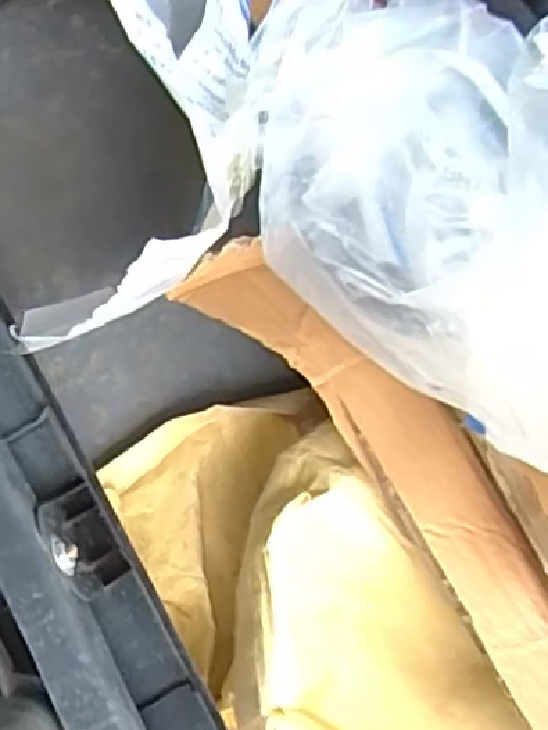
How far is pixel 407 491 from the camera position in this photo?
17.56 inches

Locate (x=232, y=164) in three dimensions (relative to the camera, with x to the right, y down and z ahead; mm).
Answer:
(-23, -105, 416)

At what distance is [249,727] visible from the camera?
0.407 meters

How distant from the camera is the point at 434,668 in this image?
0.473 m

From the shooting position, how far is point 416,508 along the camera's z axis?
443 mm

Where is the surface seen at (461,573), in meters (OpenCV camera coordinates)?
(0.094, 0.107, 0.438)

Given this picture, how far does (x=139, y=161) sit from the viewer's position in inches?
23.38

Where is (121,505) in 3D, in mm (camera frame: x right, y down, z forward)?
(-96, 87, 494)

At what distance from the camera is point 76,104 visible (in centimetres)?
60.3

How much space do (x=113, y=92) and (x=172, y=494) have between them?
0.322 m

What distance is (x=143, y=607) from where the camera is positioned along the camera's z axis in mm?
473

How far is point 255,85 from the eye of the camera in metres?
0.409

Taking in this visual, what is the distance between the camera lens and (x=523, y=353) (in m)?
0.347

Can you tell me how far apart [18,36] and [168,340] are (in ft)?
0.946

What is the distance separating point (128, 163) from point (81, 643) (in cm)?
34.9

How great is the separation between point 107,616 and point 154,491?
0.078 m

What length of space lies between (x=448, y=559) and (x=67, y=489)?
21.9 cm

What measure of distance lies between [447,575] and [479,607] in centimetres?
2.2
